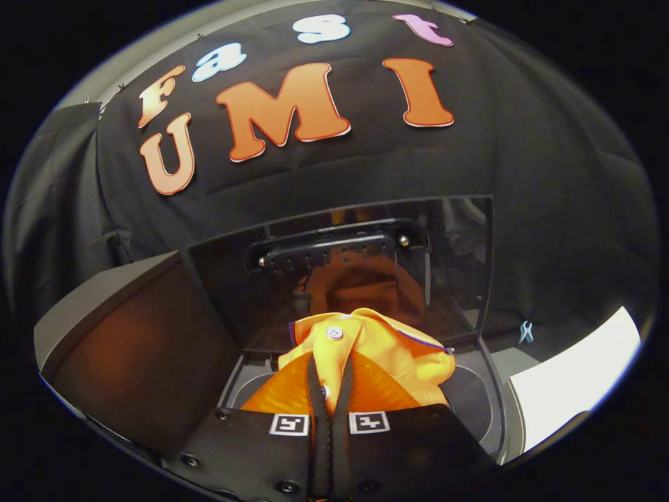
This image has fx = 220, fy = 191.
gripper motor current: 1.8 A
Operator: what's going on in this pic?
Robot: A gripper with two small black-and-white markers is at a piece of buttoned fabric by a dark glossy panel, with cutout letters on a black cloth behind.
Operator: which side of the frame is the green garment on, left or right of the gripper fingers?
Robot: It's not green, it's yellow-orange, and it's around the fingers.
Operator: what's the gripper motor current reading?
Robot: 1.8 A
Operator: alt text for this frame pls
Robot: Fisheye wrist view of a gripper at a bundled garment in front of a black curtain with colorful letters.
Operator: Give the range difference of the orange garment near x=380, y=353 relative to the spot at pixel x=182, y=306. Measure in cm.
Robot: -13.3 cm
